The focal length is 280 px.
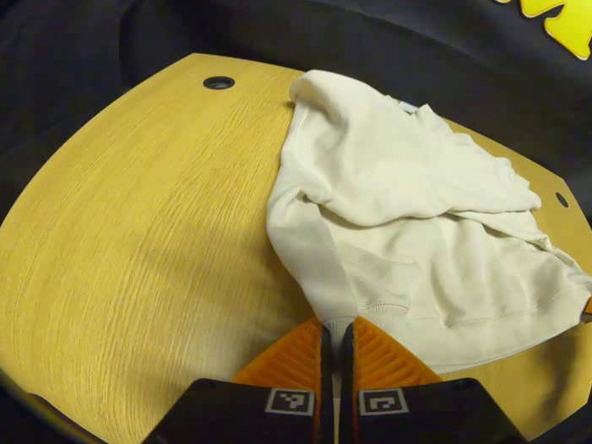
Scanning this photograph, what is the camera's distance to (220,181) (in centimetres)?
26.6

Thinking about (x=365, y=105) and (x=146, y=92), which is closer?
(x=365, y=105)

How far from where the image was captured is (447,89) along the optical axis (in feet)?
1.395

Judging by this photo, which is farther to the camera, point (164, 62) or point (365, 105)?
point (164, 62)

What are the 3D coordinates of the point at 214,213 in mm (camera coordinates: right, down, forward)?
(-76, -8, 243)

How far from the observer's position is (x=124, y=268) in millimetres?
194

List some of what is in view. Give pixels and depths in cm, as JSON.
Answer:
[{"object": "garment", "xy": [412, 235], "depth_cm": 25.1}]

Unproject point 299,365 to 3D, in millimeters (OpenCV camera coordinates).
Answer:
(-1, 68, 99)

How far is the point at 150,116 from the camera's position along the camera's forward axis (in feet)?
1.045

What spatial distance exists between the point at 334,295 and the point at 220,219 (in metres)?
0.134

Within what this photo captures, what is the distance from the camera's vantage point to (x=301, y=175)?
26.7 cm

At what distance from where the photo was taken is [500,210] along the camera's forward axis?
0.990ft

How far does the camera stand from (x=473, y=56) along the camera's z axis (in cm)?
33.7

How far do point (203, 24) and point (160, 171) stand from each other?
429 mm

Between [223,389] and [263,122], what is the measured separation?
0.341 m

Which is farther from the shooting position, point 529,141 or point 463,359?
point 529,141

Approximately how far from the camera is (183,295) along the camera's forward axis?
0.193 m

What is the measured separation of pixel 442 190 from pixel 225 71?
0.445m
